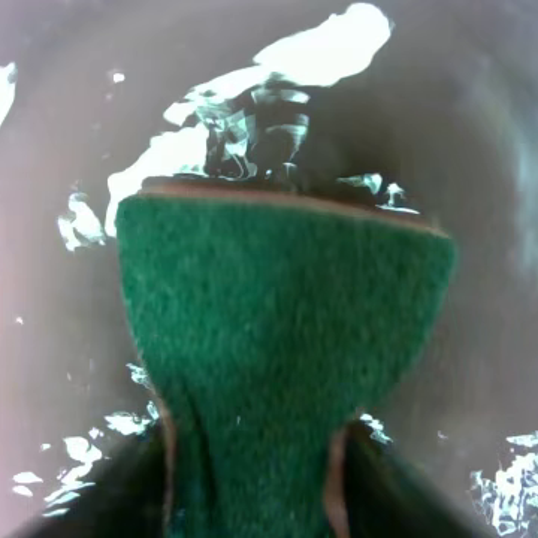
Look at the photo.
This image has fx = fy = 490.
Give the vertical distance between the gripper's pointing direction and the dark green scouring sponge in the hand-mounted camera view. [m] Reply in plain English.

Shift 0.035 meters up to line up.

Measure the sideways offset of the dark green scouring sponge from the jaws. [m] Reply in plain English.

Estimate: 0.005 meters right.

